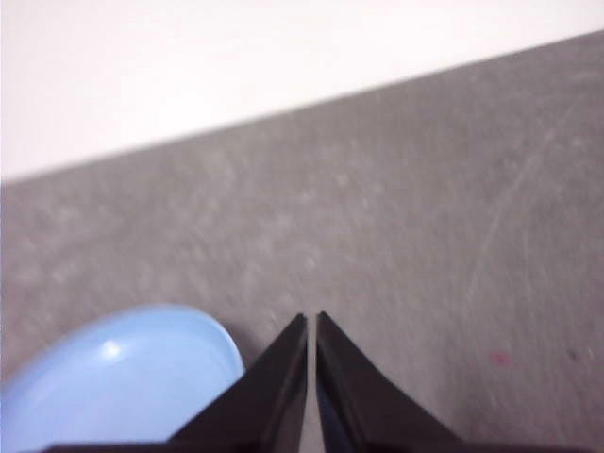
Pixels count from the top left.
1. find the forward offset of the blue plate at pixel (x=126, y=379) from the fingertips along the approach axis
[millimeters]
Roughly 142 mm.
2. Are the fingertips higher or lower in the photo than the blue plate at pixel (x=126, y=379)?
The fingertips are higher in the photo.
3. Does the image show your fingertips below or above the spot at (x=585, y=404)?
The fingertips appear above the spot at (x=585, y=404) in the image.
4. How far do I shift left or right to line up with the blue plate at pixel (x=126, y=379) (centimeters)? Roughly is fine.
Around 13 cm to the left.
